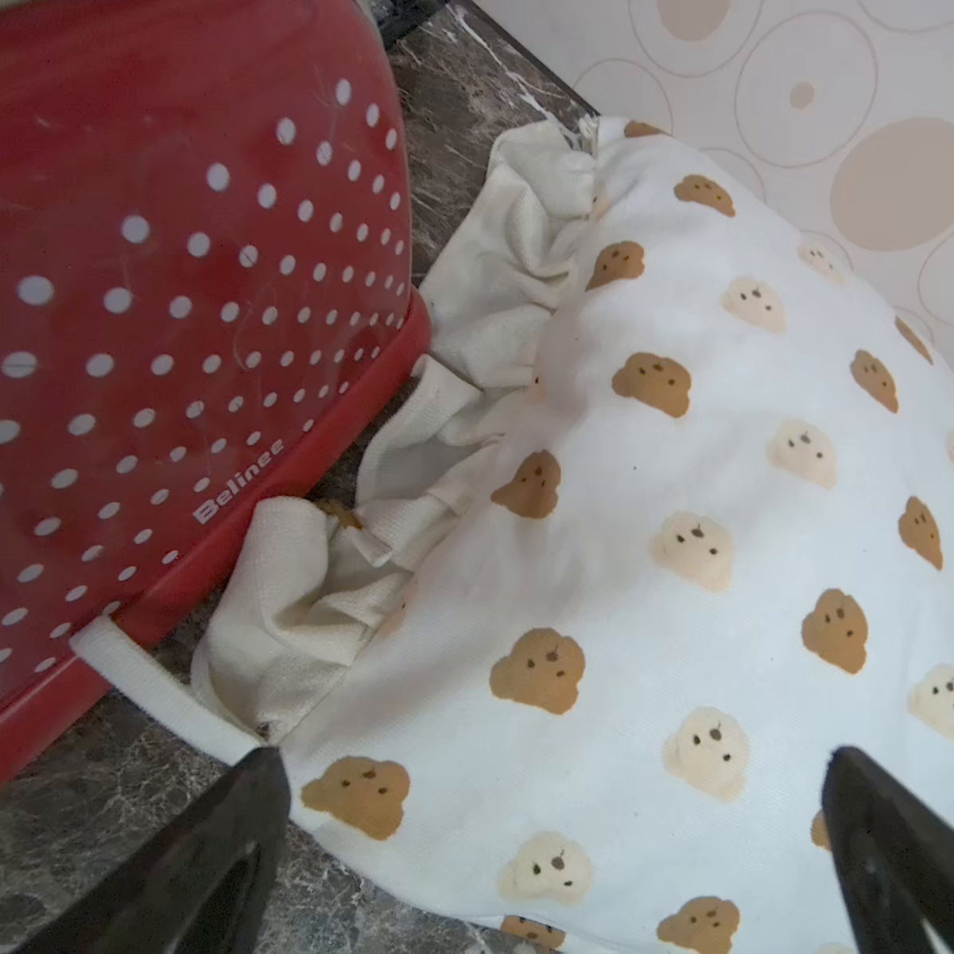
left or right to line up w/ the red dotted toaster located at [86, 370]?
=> left
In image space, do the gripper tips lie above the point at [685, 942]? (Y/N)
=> Y
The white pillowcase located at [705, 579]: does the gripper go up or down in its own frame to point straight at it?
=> down
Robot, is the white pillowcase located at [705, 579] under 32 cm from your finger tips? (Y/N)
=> Y
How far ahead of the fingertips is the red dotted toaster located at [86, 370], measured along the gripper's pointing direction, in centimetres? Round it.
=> 7 cm
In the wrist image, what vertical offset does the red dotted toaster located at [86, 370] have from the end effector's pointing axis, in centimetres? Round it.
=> 5 cm up
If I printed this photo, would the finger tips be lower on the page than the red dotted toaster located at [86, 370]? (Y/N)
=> Y
